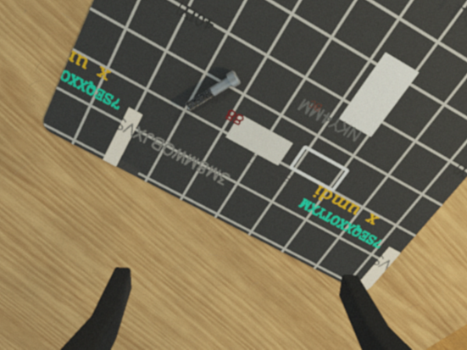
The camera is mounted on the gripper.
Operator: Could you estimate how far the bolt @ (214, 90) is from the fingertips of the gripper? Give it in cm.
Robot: Around 18.8 centimeters to the bolt @ (214, 90).
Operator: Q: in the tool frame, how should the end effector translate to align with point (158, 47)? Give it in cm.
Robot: 5.6 centimeters left and 7.6 centimeters up, then it's aligned.
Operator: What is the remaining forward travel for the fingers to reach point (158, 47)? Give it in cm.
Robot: Roughly 19.3 centimeters ahead of the tips.
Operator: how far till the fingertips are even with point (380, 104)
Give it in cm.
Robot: 18.9 centimeters.
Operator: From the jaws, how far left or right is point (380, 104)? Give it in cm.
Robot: My estimate is 12.4 centimeters right.
